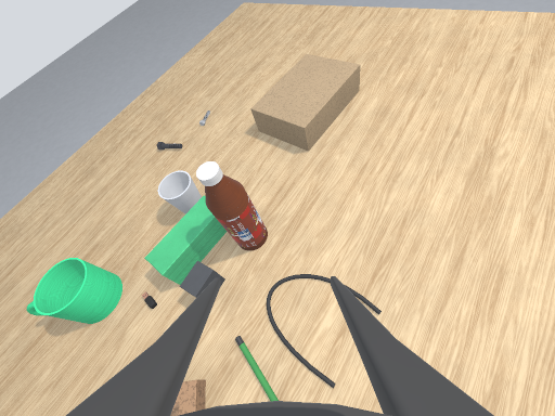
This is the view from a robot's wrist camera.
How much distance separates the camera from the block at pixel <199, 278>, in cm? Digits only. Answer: 40.9
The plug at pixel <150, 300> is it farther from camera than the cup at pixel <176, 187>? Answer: No.
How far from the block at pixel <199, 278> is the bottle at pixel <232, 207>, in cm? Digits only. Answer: 13.3
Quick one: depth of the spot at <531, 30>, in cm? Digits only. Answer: 60.6
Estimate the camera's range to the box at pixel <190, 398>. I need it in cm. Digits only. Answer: 34.7
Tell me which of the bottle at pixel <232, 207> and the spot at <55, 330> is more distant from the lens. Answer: spot at <55, 330>
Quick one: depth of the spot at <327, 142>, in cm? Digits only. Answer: 56.5
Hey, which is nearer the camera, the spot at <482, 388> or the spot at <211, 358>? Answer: spot at <482, 388>
